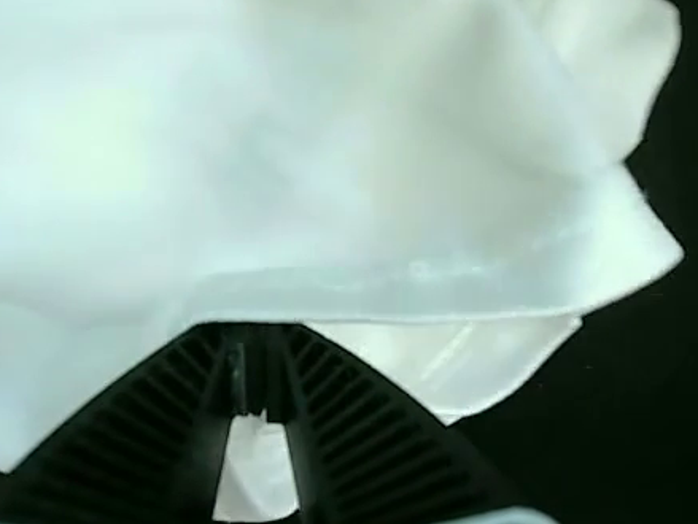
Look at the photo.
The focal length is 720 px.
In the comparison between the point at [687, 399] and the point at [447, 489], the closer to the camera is the point at [447, 489].
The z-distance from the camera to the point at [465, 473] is 92 mm.
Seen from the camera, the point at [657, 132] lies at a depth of 180 mm.
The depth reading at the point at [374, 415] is 101 mm.
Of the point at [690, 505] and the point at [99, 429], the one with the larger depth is the point at [690, 505].
